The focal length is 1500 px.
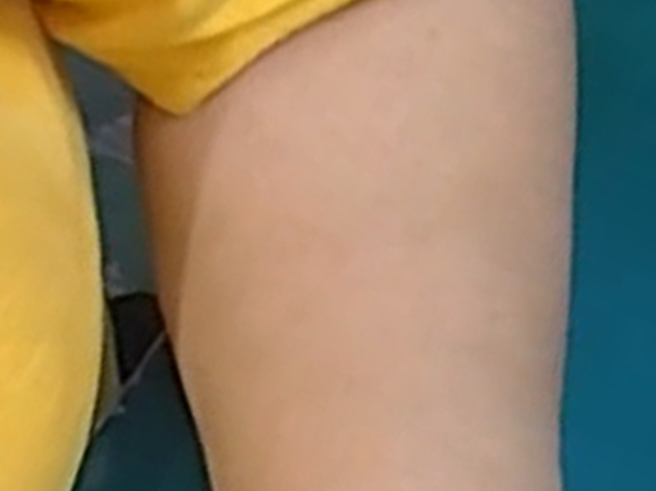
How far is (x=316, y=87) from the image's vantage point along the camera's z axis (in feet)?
0.86

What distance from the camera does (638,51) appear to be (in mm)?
364

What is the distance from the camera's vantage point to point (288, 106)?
0.859ft

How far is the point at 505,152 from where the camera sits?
269 millimetres

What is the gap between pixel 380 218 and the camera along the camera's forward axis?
25.2 centimetres

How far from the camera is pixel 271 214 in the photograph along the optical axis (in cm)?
25.7

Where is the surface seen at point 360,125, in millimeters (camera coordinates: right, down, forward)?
(6, -21, 259)

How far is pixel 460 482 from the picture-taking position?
0.740 ft

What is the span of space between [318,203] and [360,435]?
0.04 meters

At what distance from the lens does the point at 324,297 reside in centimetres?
24.7

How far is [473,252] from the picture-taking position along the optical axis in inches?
9.91

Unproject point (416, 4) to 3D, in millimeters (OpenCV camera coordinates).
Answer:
(16, -44, 269)

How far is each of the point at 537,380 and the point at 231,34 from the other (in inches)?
3.09

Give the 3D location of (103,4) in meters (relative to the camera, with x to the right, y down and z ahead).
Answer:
(-0.037, -0.040, 0.256)
